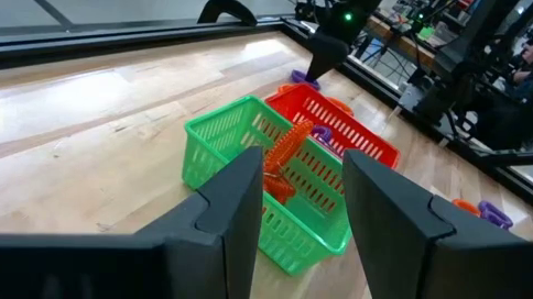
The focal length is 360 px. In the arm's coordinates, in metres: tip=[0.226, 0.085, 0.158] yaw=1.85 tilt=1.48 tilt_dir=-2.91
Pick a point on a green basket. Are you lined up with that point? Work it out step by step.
Green basket: pixel (305, 229)
Going straight down, the gripper lands: below the picture
Error right in the picture: about 0.063 m
Error up in the picture: about 0.096 m
Picture right, in the arm's axes = (cos(yaw), sin(yaw)) = (cos(1.85), sin(1.85)) = (-0.276, 0.961)
Picture up, in the arm's axes = (-sin(yaw), cos(yaw)) = (-0.961, -0.276)
Move = error right * picture right + error up * picture up = 0.063 * (-0.276, 0.961) + 0.096 * (-0.961, -0.276) = (-0.110, 0.034) m
Goal = tip + move = (0.226, 0.085) + (-0.110, 0.034) = (0.116, 0.119) m
Length of the move = sqrt((-0.110)^2 + 0.034^2) = 0.115 m
Lined up (within 0.02 m)? 0.115 >= 0.02, so no
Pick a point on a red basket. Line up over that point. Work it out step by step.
Red basket: pixel (301, 104)
Going straight down, the gripper lands: below the picture
Error right in the picture: about 0.078 m
Error up in the picture: about 0.328 m
Picture right, in the arm's axes = (cos(yaw), sin(yaw)) = (cos(1.85), sin(1.85)) = (-0.276, 0.961)
Picture up, in the arm's axes = (-sin(yaw), cos(yaw)) = (-0.961, -0.276)
Move = error right * picture right + error up * picture up = 0.078 * (-0.276, 0.961) + 0.328 * (-0.961, -0.276) = (-0.337, -0.016) m
Goal = tip + move = (0.226, 0.085) + (-0.337, -0.016) = (-0.111, 0.069) m
Length of the move = sqrt((-0.337)^2 + (-0.016)^2) = 0.337 m
Lined up before the move (within 0.02 m)? 0.337 >= 0.02, so no
